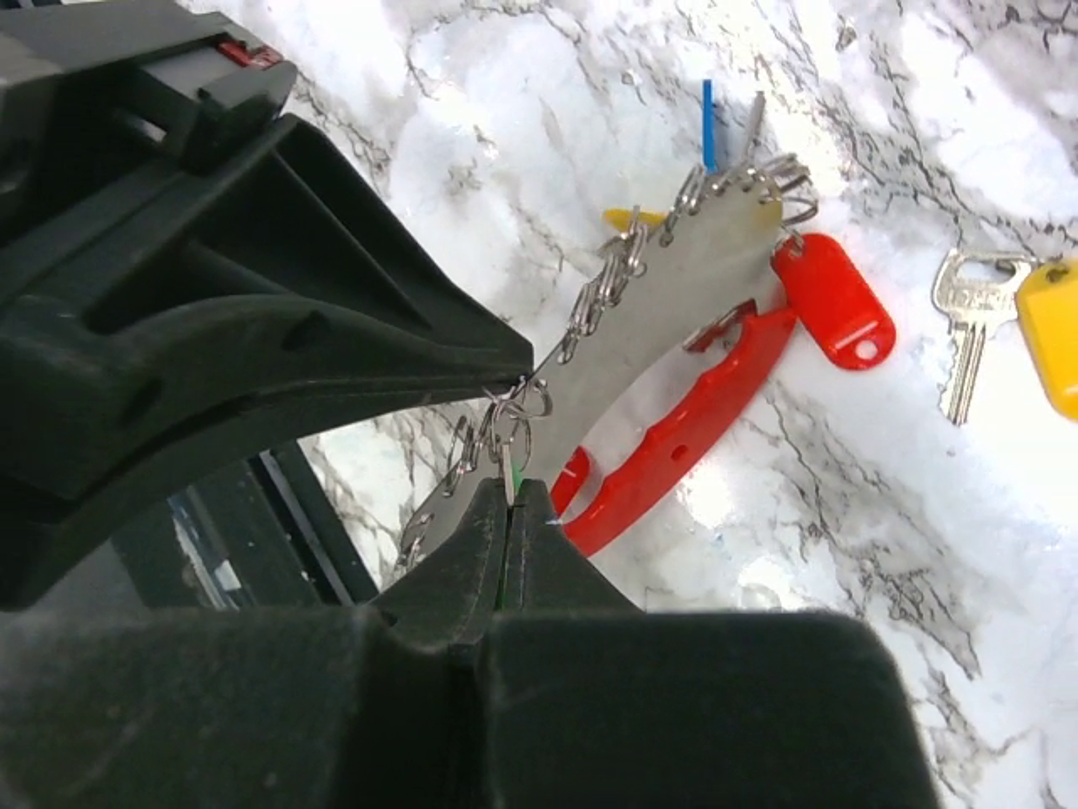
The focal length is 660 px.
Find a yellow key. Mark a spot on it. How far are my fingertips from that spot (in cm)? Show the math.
Where the fingertips would meet: at (516, 495), depth ≈ 14.9 cm
Yellow key: at (1050, 290), depth ≈ 18.7 cm
Forward = object depth - fingertip depth = 18.7 - 14.9 = 3.8 cm
Right of the fingertips ≈ 15.1 cm
Down from the fingertips ≈ -5.3 cm
Distance = √(forward² + right² + down²) = √(3.8² + 15.1² + (-5.3)²) = 16.4 cm
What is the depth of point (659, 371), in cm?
24.2
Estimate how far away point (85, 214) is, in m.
0.079
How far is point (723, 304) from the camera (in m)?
0.199
